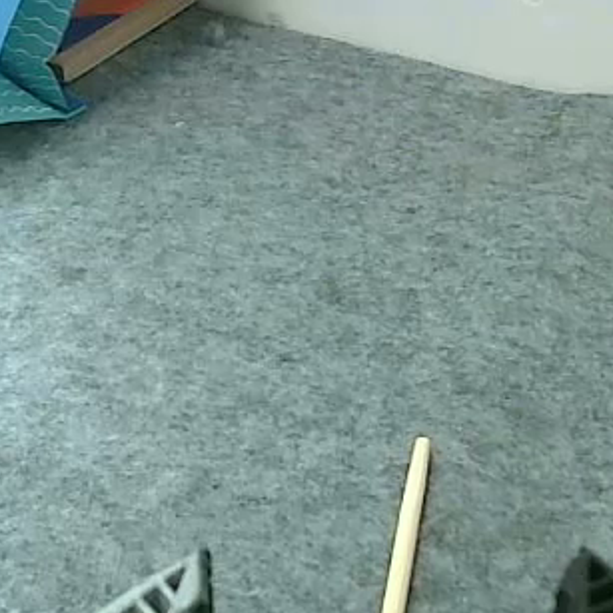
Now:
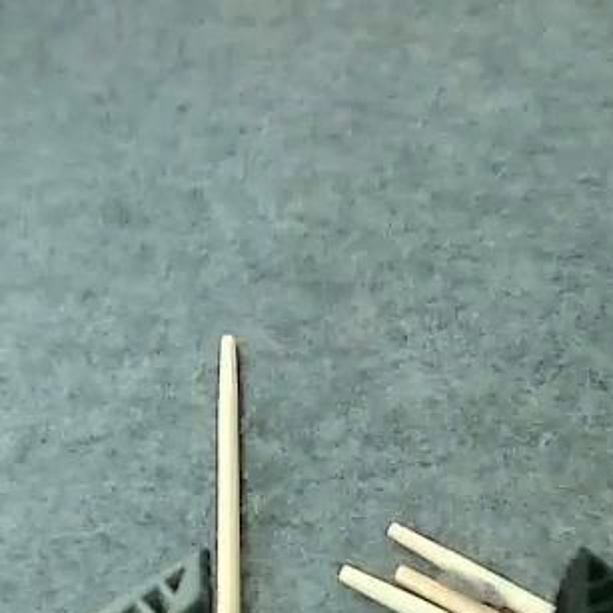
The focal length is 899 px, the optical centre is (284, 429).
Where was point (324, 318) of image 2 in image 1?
[520, 448]
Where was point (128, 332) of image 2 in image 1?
[319, 406]
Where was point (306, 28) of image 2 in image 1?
[544, 170]
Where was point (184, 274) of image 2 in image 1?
[385, 366]
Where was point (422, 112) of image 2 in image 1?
out of view
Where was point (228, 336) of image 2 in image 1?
[423, 439]
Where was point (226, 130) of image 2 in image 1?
[450, 242]
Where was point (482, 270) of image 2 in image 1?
out of view
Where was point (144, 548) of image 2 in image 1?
out of view
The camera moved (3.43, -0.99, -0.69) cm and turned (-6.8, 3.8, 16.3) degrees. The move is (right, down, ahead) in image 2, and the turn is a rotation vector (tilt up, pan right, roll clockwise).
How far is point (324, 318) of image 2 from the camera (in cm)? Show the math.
In image 1: (520, 448)
Lens distortion: small
Without the rotation = (520, 448) rotated by (6.8, -3.8, -16.3) degrees = (441, 285)
Disparity in x = 441 − 324 = 117 px
Pixels from centre = 441 − 284 = 157 px
Depth = (focal length × move right − pixels from centre × move ahead) / disparity = (899 × 3.43 − 157 × (-0.69)) / 117 = (3083.57 − (-108.33)) / 117 = 3191.9 / 117 = 27.3 cm
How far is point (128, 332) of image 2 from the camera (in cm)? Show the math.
In image 1: (319, 406)
Lens distortion: small
Without the rotation = (319, 406) rotated by (6.8, -3.8, -16.3) degrees = (237, 299)
Disparity in x = 237 − 128 = 109 px
Pixels from centre = 237 − 284 = -47 px
Depth = (focal length × move right − pixels from centre × move ahead) / disparity = (899 × 3.43 − (-47) × (-0.69)) / 109 = (3083.57 − 32.43) / 109 = 3051.14 / 109 = 28.0 cm
